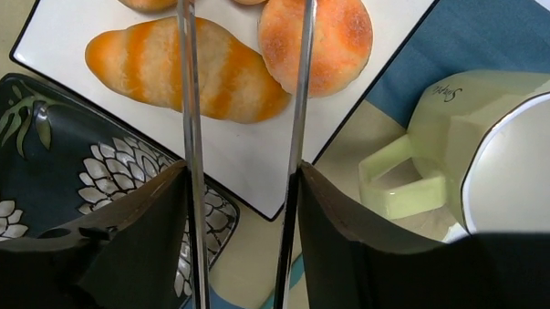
If the gripper were directly over the pale green mug but should be over the striped long loaf, which way should it shift to correct the error, right or left?
Answer:
left
Suppose wrapping paper unrolled sideways across the frame reached the striped long loaf first and the pale green mug second. Which edge, left or right, did it start at?
Answer:
left
